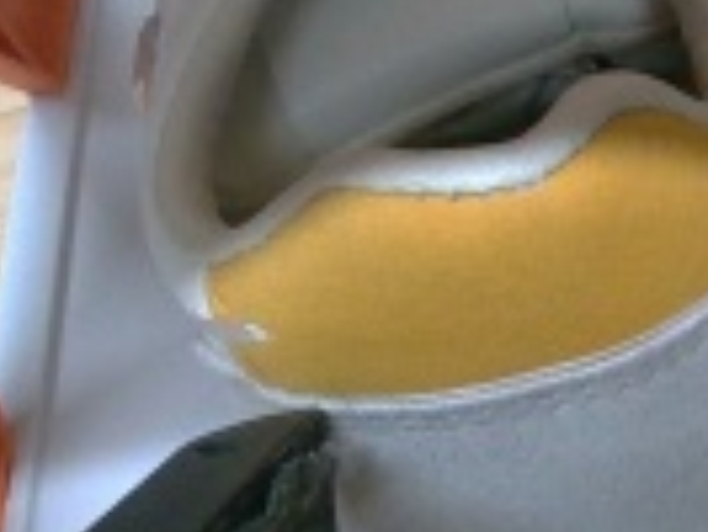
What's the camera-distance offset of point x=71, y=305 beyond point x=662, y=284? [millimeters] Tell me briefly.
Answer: Around 112 mm, I think.
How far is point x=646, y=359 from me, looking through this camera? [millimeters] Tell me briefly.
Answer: Close to 82 mm.
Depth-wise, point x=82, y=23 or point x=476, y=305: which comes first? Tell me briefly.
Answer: Point x=476, y=305, by the look of it.
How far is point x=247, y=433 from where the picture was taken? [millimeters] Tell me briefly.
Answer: 91 mm, roughly.
